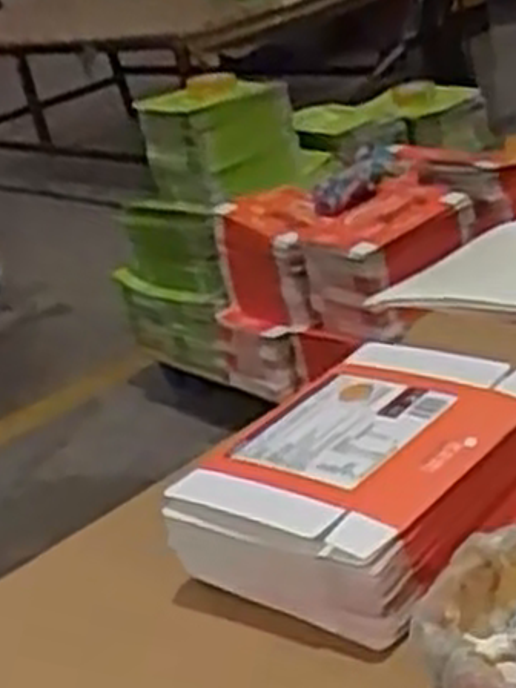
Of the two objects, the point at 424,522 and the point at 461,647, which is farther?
the point at 424,522

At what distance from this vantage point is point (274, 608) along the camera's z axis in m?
1.005

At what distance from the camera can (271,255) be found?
294.9cm

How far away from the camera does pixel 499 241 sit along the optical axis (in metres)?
1.740

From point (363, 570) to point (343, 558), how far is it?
2.1 centimetres

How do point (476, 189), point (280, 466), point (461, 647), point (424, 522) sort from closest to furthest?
point (461, 647)
point (424, 522)
point (280, 466)
point (476, 189)

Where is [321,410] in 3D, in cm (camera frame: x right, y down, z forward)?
(6.0, 6.3, 114.0)

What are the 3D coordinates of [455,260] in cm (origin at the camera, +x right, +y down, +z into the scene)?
(29.0, -12.3, 177.1)

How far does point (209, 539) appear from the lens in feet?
3.328

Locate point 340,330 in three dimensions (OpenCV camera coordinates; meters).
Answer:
(0.190, -0.030, 2.781)

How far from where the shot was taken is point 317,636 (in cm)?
97.7

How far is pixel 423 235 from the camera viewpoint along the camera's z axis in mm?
2656

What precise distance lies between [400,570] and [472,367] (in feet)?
0.922

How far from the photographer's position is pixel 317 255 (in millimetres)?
2785

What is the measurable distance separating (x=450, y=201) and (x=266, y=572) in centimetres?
190.4

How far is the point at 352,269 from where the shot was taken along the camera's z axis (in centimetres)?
264.0

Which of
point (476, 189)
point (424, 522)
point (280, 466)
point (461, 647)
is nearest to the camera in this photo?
point (461, 647)

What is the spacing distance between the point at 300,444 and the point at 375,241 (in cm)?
161.4

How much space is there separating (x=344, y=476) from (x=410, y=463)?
5.8 cm

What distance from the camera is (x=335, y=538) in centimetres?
93.0

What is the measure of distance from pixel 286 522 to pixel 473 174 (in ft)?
6.796

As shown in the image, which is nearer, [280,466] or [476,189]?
[280,466]

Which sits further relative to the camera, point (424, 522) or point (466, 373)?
point (466, 373)
